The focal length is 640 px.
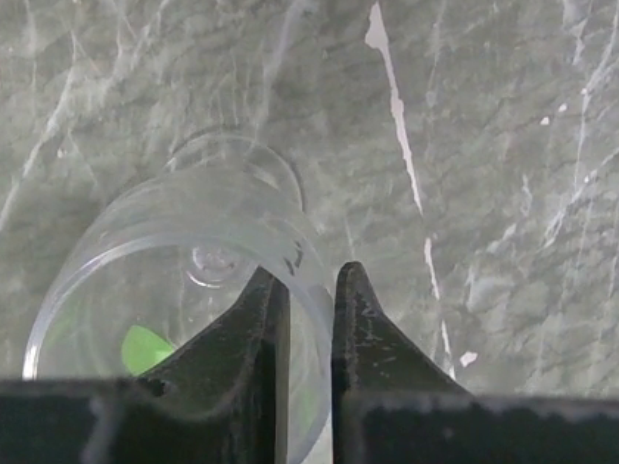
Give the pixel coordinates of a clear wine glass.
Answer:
[168,261]

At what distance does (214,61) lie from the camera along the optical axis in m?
0.29

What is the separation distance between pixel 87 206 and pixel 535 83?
8.60 inches

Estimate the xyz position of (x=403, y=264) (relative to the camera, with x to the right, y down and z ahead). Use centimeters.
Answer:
(4.5, 1.5, 30.5)

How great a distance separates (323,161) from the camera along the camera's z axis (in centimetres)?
29.8

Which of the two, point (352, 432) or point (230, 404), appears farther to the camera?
point (230, 404)

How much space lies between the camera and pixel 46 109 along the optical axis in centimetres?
29.3

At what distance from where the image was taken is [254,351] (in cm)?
9.1

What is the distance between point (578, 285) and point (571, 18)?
130 millimetres

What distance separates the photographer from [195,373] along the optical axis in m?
0.08

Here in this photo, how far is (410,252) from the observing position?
0.30 metres

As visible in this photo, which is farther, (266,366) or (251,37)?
(251,37)

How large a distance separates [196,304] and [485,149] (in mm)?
155

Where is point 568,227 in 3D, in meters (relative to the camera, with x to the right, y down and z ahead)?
(0.127, -0.002, 0.305)

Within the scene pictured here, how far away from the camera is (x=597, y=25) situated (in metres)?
0.29

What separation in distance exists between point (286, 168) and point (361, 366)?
21.9cm

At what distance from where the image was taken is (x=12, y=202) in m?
0.30

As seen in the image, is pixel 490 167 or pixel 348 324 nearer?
pixel 348 324
